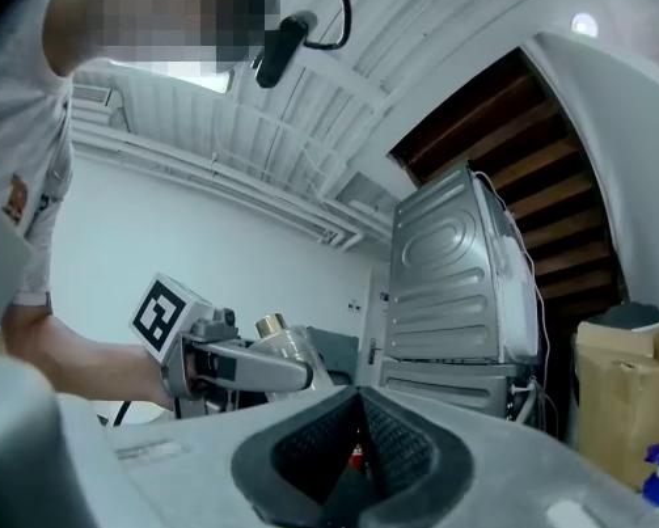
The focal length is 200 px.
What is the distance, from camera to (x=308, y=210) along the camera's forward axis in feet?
7.17

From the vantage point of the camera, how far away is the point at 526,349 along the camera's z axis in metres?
0.36

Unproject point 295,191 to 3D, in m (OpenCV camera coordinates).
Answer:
(-0.427, -0.884, 2.409)

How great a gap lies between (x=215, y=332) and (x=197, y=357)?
0.03m

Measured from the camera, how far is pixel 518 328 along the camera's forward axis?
1.246ft

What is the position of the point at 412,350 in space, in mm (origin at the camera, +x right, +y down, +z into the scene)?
(297, 316, 638)

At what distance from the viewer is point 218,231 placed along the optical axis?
2.07 meters

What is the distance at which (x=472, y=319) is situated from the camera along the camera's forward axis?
1.577 ft

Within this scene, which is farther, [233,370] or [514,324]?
[514,324]

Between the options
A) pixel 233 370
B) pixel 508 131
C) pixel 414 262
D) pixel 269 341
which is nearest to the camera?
pixel 233 370

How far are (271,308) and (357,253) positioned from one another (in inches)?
55.70

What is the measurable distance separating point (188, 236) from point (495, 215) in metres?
2.50

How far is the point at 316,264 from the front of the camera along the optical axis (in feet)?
8.05

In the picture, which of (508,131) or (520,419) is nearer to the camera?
(520,419)

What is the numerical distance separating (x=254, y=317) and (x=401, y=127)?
2085mm

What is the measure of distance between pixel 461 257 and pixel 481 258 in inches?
2.99

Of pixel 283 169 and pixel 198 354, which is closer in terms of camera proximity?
pixel 198 354

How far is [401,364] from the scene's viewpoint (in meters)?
0.65

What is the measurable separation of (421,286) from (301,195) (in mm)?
2090

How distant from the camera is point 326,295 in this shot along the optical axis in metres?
2.36

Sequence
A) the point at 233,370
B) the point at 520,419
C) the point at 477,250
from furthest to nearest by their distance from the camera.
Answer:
the point at 477,250
the point at 520,419
the point at 233,370

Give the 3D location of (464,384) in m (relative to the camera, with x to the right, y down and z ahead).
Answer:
(0.372, 0.338, 0.415)

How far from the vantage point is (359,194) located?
221.1cm
